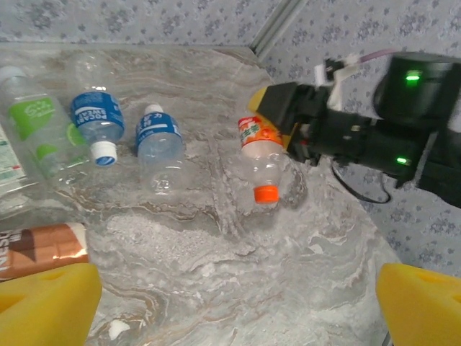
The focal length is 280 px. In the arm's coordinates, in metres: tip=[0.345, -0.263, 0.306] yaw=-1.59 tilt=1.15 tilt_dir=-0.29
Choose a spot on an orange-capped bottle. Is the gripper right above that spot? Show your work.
Orange-capped bottle: at (263, 154)
Spot straight below the gripper: below the image
Error right in the image ≈ 0.116 m
Error up in the image ≈ 0.200 m
Image right, in the arm's axes = (cos(yaw), sin(yaw)) = (cos(-1.59), sin(-1.59)) = (-0.019, -1.000)
Image up, in the arm's axes = (-sin(yaw), cos(yaw)) = (1.000, -0.019)
Move = error right · image right + error up · image up = 0.116 · (-0.019, -1.000) + 0.200 · (1.000, -0.019) = (0.198, -0.120) m
New position = tip + move = (0.345, -0.263) + (0.198, -0.120) = (0.543, -0.383) m
Length of the move = √(0.198² + (-0.120)²) = 0.232 m
Lined up (within 0.02 m)? 0.232 ≥ 0.02, so no
